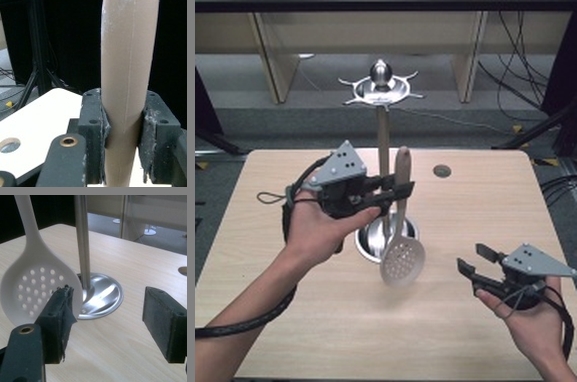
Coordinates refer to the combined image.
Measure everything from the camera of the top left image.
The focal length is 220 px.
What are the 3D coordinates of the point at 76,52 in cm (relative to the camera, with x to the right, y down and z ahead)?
(-10.0, -23.9, 129.7)

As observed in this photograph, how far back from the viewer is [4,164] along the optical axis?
17.39 inches

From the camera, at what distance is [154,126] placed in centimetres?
7.7

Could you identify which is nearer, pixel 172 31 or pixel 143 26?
pixel 143 26

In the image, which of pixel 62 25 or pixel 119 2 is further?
pixel 62 25

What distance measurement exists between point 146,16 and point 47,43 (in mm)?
1368

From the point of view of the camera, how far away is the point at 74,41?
126.6 centimetres

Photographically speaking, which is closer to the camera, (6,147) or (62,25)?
(6,147)

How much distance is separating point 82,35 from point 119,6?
46.46 inches

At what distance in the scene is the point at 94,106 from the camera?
0.09 m

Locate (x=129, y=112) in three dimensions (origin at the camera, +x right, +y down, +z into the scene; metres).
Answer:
(0.014, 0.008, 0.087)

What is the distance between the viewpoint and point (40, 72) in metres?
1.43

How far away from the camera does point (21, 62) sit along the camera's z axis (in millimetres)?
1432

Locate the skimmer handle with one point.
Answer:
(128,71)

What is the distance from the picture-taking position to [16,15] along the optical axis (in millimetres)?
1253

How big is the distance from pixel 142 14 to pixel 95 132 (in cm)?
4.2

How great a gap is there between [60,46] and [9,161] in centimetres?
100.4

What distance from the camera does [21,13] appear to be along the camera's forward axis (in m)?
1.25
